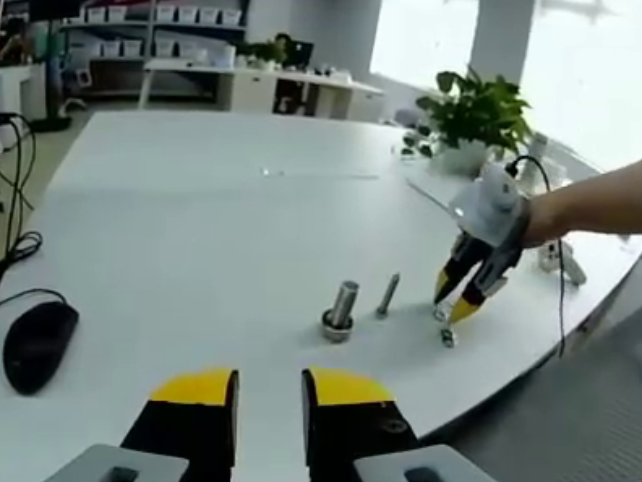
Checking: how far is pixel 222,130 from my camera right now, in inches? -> Maybe 38.2 inches.
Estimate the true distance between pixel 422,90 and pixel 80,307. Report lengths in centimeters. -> 389.5 centimeters or so.
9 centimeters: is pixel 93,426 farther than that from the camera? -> yes
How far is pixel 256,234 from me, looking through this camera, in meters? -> Depth: 0.516 meters.
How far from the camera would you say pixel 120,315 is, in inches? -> The depth is 12.5 inches.
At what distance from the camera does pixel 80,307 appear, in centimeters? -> I'd say 30.5 centimeters.
